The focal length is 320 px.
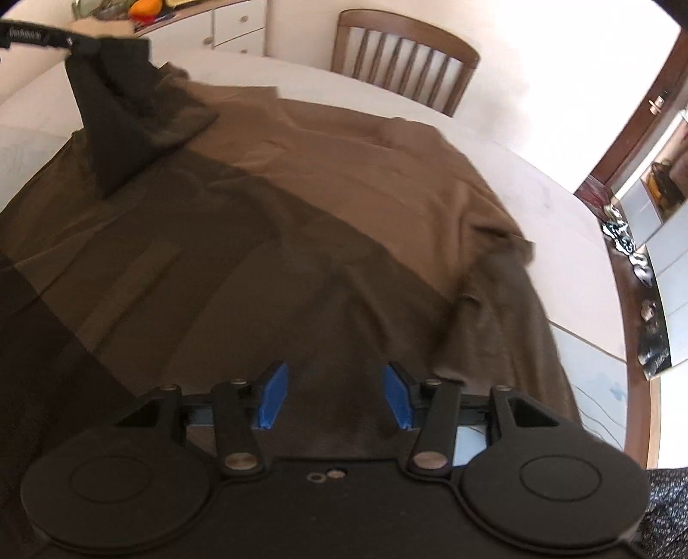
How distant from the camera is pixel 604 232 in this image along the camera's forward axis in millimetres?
1590

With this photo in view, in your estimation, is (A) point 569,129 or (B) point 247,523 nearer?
(B) point 247,523

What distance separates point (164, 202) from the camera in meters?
0.216

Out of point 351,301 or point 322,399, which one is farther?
point 351,301

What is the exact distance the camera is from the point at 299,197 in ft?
0.788

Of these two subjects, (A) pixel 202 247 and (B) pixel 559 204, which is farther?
(B) pixel 559 204

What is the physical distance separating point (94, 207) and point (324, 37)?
1.007 m

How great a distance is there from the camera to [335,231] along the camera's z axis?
22.8cm

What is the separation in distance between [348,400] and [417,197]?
18.0cm

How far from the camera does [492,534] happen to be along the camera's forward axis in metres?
0.035

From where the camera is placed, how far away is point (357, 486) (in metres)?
0.050

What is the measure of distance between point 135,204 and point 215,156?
0.083 m

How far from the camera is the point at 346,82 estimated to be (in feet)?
1.205

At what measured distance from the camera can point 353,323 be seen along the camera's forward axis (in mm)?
195

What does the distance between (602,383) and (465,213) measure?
0.204m

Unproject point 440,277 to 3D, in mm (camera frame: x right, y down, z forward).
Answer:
(74, -10, 223)

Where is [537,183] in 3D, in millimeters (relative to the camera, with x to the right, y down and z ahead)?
(253, -137, 331)

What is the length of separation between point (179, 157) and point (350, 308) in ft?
0.671

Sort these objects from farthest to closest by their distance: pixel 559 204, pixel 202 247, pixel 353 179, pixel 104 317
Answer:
1. pixel 559 204
2. pixel 353 179
3. pixel 202 247
4. pixel 104 317

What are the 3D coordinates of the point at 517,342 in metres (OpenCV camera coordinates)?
(0.131, 0.036, 0.206)

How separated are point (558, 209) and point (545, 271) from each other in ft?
0.412

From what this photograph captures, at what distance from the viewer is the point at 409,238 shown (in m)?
0.237

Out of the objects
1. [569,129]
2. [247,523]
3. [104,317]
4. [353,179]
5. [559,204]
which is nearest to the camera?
[247,523]
